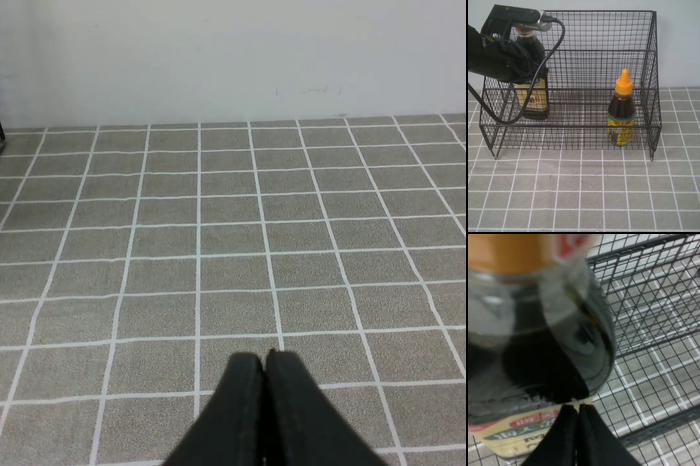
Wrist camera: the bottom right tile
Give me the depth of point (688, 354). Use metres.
0.344 metres.
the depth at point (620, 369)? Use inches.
12.9 inches.
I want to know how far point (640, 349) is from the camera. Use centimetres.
34.0 centimetres.
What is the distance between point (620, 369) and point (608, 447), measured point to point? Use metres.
0.247 metres.
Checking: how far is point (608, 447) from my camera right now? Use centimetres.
8.2 centimetres.
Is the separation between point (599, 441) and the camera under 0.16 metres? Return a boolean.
True
